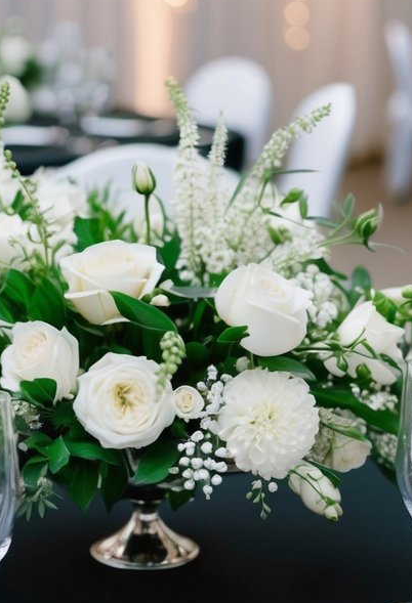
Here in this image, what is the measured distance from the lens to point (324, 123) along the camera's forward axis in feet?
11.6

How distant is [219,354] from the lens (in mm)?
1341

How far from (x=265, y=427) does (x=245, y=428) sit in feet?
0.06

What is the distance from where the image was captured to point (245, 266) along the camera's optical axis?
130 centimetres

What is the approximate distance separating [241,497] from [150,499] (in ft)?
0.84

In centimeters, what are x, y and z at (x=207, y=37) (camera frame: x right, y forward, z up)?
(1, 897, 157)

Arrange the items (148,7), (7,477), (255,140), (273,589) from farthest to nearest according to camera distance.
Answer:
(148,7) > (255,140) > (273,589) > (7,477)

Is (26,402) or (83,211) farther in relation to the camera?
(83,211)

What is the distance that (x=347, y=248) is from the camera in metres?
7.17

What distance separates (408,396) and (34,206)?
1.30 feet

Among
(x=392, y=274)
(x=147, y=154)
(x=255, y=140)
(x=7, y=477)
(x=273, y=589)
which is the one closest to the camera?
(x=7, y=477)

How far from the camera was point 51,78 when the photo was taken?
16.7 feet

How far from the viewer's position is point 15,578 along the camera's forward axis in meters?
1.40

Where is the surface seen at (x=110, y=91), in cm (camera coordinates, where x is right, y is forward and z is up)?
(-31, 492, 68)

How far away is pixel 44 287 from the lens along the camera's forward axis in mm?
1342

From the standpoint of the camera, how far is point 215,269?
139cm

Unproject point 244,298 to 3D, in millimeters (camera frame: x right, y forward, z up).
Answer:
(32, 1277, 3)

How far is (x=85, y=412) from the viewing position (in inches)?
49.1

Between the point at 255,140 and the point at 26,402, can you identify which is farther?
the point at 255,140

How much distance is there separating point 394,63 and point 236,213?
25.7ft

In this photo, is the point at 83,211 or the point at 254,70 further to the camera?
the point at 254,70

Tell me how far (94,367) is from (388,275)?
534 cm

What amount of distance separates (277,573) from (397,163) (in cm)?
717
